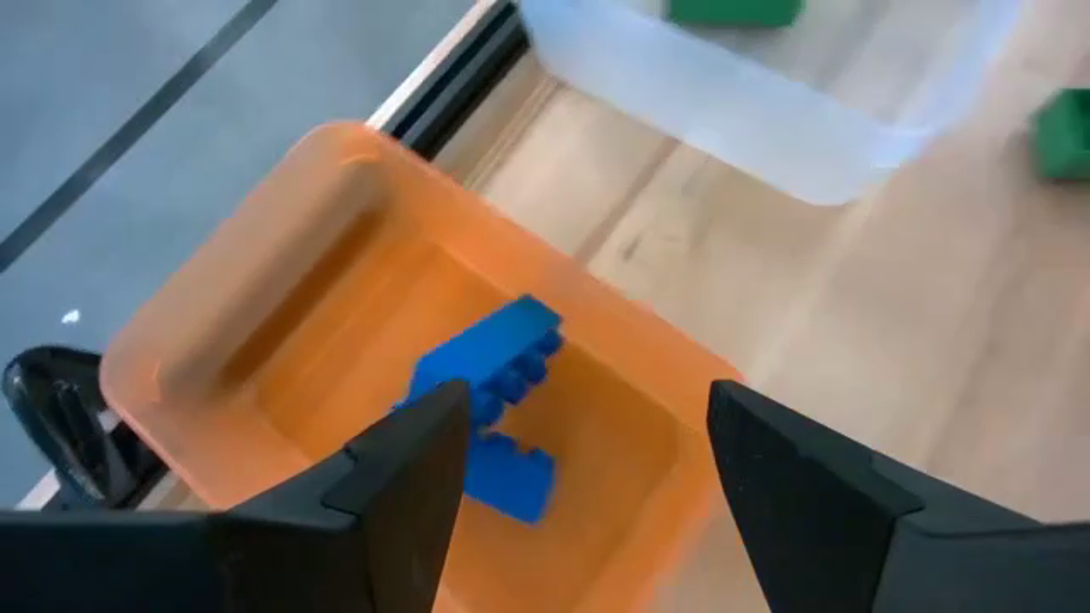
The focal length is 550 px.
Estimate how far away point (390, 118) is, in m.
0.260
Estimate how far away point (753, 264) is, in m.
0.235
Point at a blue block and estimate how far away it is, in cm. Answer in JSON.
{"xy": [508, 474], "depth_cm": 18.9}
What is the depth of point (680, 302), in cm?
23.4
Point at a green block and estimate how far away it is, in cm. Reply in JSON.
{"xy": [1061, 138], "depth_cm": 22.1}
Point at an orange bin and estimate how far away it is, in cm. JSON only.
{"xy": [365, 257], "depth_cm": 25.4}
